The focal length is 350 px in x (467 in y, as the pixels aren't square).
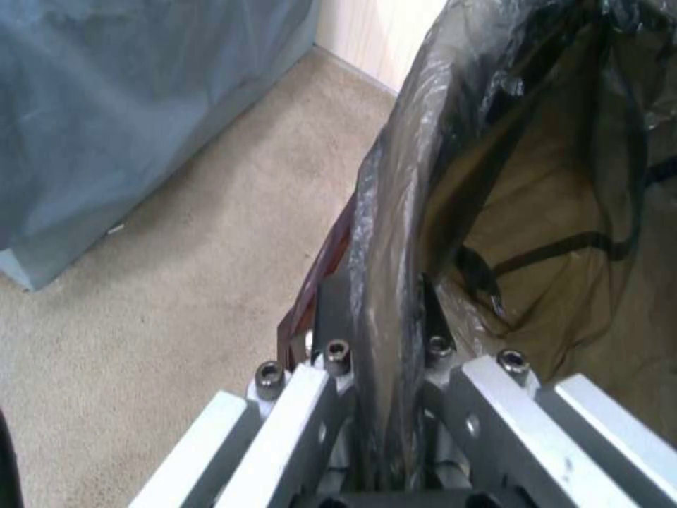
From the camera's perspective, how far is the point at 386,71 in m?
0.889

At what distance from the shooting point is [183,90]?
16.22 inches

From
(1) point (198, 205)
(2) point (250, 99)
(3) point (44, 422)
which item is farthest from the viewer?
(2) point (250, 99)

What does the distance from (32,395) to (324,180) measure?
478 millimetres

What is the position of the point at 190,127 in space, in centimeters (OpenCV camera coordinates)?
(-19.4, -12.5, 44.0)

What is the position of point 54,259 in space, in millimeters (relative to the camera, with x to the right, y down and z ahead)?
(-358, 3, 422)

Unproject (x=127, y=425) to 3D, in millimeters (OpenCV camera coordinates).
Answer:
(-234, 138, 371)

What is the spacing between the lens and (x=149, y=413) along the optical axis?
1.254ft

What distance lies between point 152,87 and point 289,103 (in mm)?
420

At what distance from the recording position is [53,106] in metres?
0.275

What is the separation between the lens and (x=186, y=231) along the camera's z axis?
52.1cm

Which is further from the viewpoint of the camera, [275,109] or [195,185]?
[275,109]

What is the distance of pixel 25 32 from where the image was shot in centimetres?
24.9

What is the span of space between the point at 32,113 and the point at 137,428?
251 millimetres

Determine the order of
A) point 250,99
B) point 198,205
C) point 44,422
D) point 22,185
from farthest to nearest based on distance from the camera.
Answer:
point 250,99 → point 198,205 → point 44,422 → point 22,185

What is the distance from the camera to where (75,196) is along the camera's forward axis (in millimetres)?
316

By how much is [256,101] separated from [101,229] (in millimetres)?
373

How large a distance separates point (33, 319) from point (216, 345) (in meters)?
0.211

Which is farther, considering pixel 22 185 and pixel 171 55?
pixel 171 55

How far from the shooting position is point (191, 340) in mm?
437

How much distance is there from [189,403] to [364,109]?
2.071 feet

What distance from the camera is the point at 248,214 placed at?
568 mm

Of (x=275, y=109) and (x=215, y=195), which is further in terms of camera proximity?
(x=275, y=109)
